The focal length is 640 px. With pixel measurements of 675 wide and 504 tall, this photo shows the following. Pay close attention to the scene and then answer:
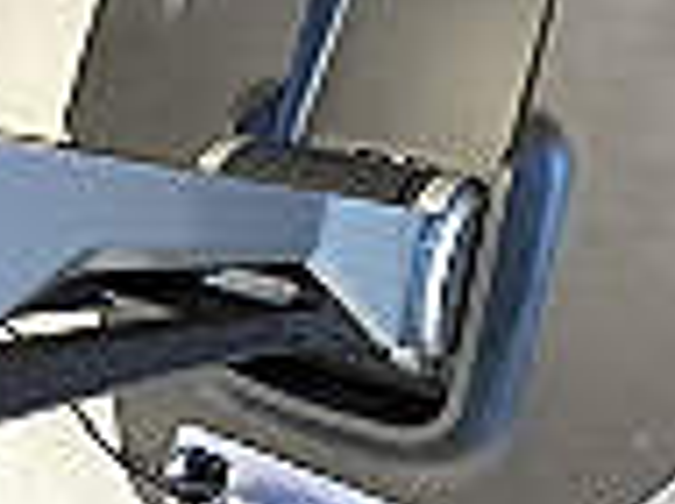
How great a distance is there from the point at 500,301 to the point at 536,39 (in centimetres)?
19.8

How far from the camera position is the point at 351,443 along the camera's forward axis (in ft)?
1.432

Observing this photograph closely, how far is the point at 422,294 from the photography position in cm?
34.1

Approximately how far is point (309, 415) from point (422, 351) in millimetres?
121

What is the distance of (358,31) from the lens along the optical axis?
519 millimetres

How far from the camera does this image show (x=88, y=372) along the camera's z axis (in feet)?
0.643

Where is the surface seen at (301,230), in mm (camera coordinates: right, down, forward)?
(-14, -9, 270)

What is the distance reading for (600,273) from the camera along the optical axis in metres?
0.368

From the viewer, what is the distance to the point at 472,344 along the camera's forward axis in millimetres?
370

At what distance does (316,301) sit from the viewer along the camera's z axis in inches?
11.73

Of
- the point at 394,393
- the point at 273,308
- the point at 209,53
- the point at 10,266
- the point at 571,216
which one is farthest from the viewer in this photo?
the point at 209,53

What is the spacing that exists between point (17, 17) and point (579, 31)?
0.963 m

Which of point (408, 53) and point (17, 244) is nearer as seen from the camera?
point (17, 244)

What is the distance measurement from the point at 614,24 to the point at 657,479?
276mm

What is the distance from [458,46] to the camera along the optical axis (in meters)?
0.475

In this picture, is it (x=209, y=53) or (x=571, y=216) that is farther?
(x=209, y=53)

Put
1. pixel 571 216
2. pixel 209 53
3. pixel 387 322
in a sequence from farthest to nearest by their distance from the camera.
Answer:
pixel 209 53 > pixel 571 216 > pixel 387 322

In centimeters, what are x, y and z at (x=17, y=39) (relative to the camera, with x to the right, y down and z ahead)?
(-49.2, -33.4, 107.1)

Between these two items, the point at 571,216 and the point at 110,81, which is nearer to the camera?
the point at 571,216

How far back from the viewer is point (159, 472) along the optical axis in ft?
1.713

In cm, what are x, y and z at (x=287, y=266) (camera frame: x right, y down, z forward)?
(-2.0, 0.6, 27.1)

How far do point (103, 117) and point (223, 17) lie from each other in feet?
0.468

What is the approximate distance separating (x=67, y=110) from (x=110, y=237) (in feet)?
1.557
